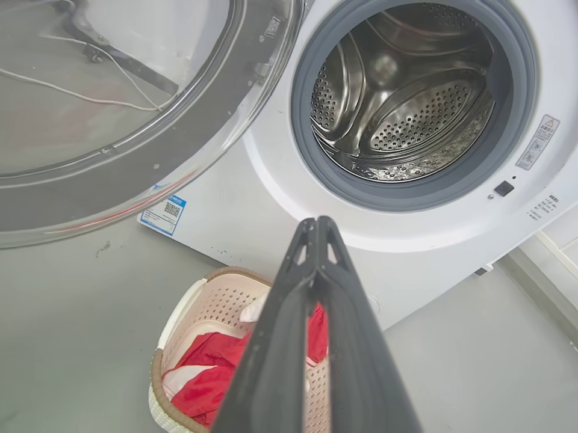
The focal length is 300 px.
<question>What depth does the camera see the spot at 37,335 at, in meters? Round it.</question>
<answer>0.46 m</answer>
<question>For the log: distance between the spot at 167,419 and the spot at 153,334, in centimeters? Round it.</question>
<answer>21 cm</answer>
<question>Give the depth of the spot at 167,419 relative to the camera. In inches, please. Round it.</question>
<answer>14 in</answer>
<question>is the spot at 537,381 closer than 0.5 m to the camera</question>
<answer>no</answer>
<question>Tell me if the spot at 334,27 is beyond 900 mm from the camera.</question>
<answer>no</answer>
